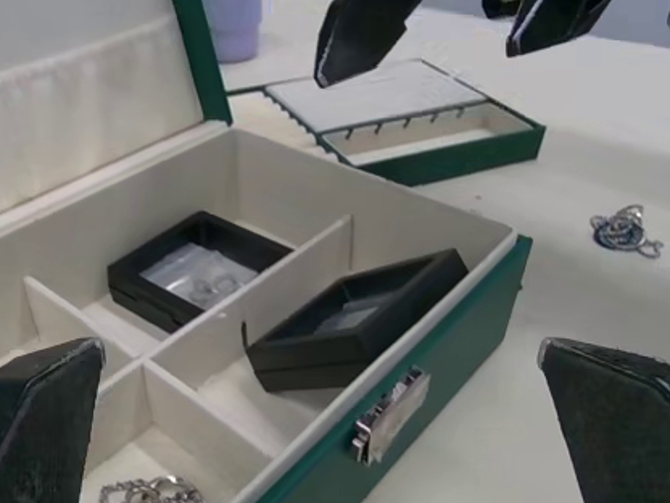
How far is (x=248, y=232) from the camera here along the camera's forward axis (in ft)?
1.05

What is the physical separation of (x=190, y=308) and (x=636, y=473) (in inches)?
8.68

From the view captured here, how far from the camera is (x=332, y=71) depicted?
0.751ft

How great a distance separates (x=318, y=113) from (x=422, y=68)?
0.421ft

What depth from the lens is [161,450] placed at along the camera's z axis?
0.742 ft

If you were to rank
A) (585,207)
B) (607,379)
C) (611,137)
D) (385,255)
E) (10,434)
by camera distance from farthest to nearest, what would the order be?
(611,137) → (585,207) → (385,255) → (607,379) → (10,434)

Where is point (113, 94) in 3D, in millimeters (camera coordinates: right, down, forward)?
(-107, -76, 304)

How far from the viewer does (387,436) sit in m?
0.19

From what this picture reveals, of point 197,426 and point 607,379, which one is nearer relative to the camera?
point 607,379

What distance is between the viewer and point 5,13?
0.26 meters

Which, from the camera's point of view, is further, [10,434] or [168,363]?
[168,363]

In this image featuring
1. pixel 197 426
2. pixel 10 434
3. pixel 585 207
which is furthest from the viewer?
pixel 585 207

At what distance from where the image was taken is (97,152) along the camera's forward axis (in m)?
0.30

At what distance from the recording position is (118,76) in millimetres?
306

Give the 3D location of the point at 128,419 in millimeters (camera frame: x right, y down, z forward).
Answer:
(-75, 61, 223)

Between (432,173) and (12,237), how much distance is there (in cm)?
26.2

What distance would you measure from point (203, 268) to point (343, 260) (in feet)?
0.23

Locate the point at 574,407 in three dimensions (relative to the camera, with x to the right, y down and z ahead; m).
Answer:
(0.034, 0.022, 0.092)

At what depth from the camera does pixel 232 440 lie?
0.20 m

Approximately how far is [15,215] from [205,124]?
0.12 m

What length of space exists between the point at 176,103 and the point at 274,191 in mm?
69

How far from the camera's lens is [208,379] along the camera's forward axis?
257 mm

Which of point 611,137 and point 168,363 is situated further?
point 611,137
